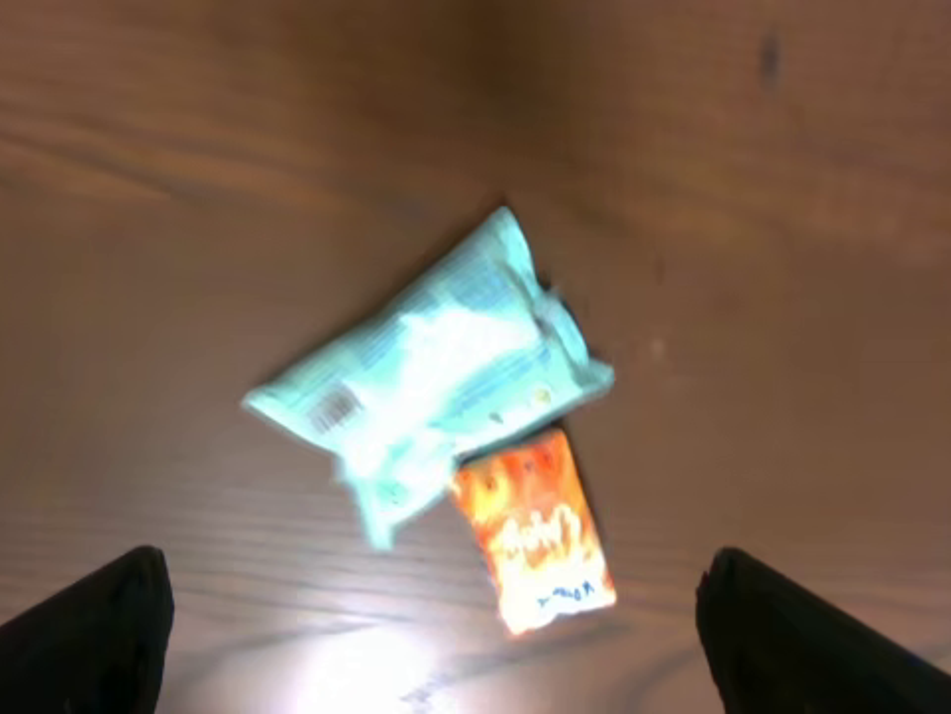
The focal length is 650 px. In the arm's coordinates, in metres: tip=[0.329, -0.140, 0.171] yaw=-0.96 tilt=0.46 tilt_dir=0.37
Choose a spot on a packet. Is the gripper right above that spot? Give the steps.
Packet: pixel (518, 496)
Spot straight below the gripper: (377, 434)
Gap right in the picture ~ 0.056 m
Gap up in the picture ~ -0.025 m
Picture right, in the arm's axes = (cos(yaw), sin(yaw)) = (cos(-0.96), sin(-0.96)) = (0.574, -0.819)
Picture up, in the arm's axes = (-sin(yaw), cos(yaw)) = (0.819, 0.574)
Move = gap right * picture right + gap up * picture up = 0.056 * (0.574, -0.819) + (-0.025) * (0.819, 0.574) = (0.012, -0.060) m
Goal = tip + move = (0.329, -0.140) + (0.012, -0.060) = (0.341, -0.200) m
Distance to move = sqrt(0.012**2 + (-0.060)**2) = 0.061 m
Lined up (within 0.02 m)? 0.061 >= 0.02, so no
